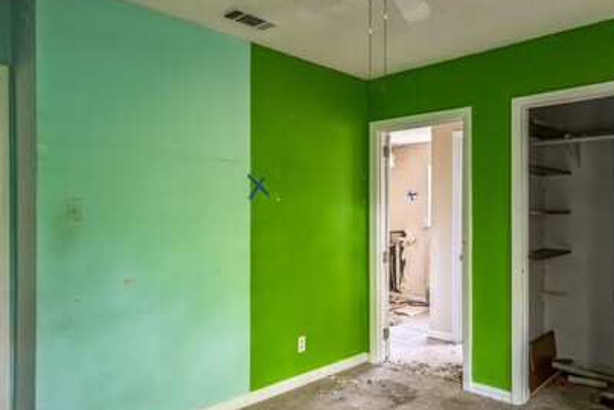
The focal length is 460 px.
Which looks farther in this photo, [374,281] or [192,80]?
[374,281]

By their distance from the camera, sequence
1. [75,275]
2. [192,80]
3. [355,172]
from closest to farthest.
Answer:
[75,275] → [192,80] → [355,172]

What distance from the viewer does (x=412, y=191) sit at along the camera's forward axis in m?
6.96

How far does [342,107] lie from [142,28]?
5.69 ft

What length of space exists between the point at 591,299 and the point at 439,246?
1.55 meters

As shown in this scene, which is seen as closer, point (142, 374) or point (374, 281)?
point (142, 374)

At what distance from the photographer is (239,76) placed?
10.5 ft

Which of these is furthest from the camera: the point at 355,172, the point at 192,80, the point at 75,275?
the point at 355,172

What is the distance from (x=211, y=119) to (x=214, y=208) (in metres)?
0.57

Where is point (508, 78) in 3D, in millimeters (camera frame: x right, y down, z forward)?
(1433, -899, 3144)

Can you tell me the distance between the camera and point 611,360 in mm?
3588

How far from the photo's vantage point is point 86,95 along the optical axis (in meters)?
2.53

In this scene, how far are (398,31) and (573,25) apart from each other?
1105 millimetres

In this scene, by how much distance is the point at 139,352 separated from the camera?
274 centimetres

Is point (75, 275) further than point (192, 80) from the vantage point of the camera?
No

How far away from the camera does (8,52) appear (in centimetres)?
270

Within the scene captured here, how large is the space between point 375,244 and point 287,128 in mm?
1323

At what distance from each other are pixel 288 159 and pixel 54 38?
1655mm

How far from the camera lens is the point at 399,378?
368cm

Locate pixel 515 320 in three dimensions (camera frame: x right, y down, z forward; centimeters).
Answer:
(146, 80, 313)

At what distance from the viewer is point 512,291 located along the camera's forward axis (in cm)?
315

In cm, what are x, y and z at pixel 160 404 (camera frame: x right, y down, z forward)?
(-85, 117, 283)

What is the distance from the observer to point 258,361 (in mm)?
3320
